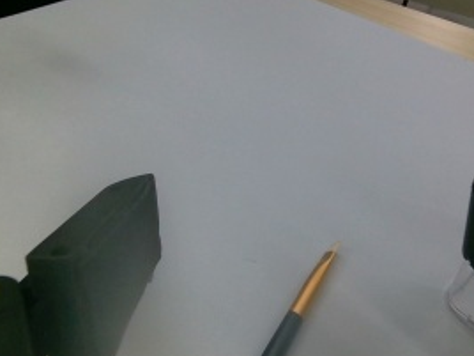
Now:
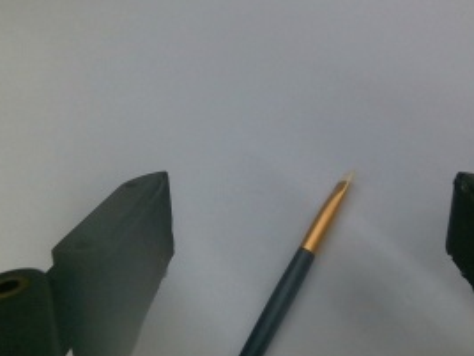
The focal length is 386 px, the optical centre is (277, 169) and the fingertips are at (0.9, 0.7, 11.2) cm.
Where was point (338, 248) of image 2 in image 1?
[325, 314]
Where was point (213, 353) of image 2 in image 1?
out of view
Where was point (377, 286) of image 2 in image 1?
[362, 350]
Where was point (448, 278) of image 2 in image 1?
[428, 343]
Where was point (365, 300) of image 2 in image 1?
out of view
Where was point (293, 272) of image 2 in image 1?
[282, 333]
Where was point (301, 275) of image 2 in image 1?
[290, 336]
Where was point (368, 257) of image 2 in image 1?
[354, 323]
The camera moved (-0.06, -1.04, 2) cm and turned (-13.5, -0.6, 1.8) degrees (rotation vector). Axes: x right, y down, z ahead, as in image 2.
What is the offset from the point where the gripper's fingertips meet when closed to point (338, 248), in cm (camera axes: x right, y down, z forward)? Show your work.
Match in image 1: (325, 314)
Lens distortion: small
Corrected for the turn = (325, 314) rotated by (13.5, 0.6, -1.8) degrees = (329, 216)
Disparity in y = 216 − 248 = -32 px
Pixels from centre = 216 − 169 = 47 px
Depth = (focal length × move down − pixels from centre × move ahead) ÷ disparity = (386 × (-1.04) − 47 × 2) ÷ (-32) = (-401.44 − 94) ÷ (-32) = -495.44 ÷ (-32) = 15.5 cm
Right of the camera = (x − centre x) × depth ÷ focal length = (338 − 277) × 15.5 ÷ 386 = 2.4 cm
Down from the camera = (y − centre y) × depth ÷ focal length = (248 − 169) × 15.5 ÷ 386 = 3.2 cm
Offset = (right, down, depth) − fingertips = (2.4, 3.2, 15.5) − (0.9, 0.7, 11.2) = (1.5, 2.5, 4.3) cm
If I closed now, would that point be between the fingertips? no
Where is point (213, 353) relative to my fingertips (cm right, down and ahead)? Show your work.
Match in image 1: out of view, so can't triangulate
Estimated depth ≈ 13.5 cm
Right of the camera = (x − centre x) × depth ÷ focal length = (213 − 277) × 13.5 ÷ 386 = -2.2 cm
Down from the camera = (y − centre y) × depth ÷ focal length = (353 − 169) × 13.5 ÷ 386 = 6.4 cm
Offset = (right, down, depth) − fingertips = (-2.2, 6.4, 13.5) − (0.9, 0.7, 11.2) = (-3.1, 5.7, 2.3) cm
If I closed now, would that point be between the fingertips? no
